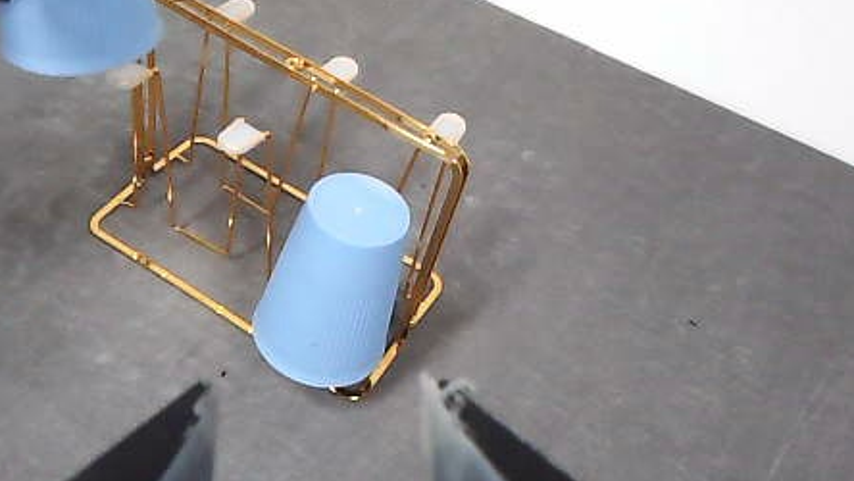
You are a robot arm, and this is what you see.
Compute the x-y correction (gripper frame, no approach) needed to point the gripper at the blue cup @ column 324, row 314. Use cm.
It's 0.6cm left and 13.5cm down.
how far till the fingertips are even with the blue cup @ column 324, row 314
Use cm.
Close to 30.3cm.
